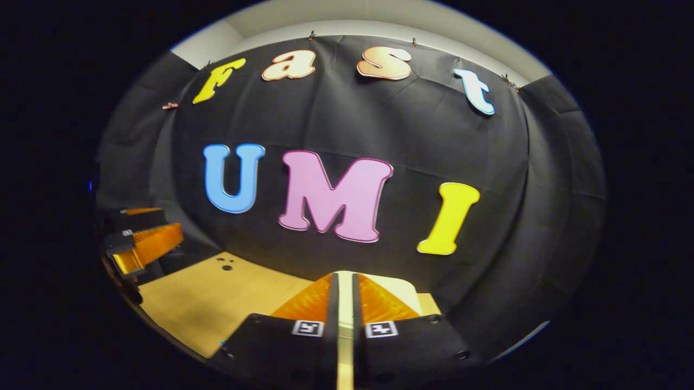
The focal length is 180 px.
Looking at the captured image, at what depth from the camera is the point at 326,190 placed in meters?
0.539

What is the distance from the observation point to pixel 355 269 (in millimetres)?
632

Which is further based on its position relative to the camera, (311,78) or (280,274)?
(280,274)

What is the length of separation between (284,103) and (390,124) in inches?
14.50

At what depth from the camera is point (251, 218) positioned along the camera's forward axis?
2.023ft

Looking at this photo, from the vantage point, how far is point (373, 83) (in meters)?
0.450

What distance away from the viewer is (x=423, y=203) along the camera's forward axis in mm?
512

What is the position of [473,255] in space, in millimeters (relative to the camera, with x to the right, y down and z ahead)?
(507, 248, 536)

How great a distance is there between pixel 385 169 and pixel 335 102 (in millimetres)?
298

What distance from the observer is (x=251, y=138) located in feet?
1.709

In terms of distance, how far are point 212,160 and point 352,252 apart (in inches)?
27.54

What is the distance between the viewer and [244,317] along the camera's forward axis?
357 mm

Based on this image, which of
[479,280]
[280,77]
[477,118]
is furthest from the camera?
[479,280]

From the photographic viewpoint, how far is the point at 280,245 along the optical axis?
2.118 ft

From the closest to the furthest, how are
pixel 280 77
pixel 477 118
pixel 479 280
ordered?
pixel 477 118, pixel 280 77, pixel 479 280

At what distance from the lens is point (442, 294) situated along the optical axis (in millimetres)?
623

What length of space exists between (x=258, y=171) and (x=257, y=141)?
12.6 centimetres

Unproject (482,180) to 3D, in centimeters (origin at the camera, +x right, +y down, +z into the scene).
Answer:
(46.1, -8.1, 46.1)

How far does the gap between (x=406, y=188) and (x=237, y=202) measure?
62.1 centimetres

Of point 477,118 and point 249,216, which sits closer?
point 477,118

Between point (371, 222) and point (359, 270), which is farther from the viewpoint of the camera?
point (359, 270)

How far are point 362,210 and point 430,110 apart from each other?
43.4 centimetres

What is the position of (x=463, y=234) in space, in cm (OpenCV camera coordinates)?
(41.7, 13.8, 51.9)
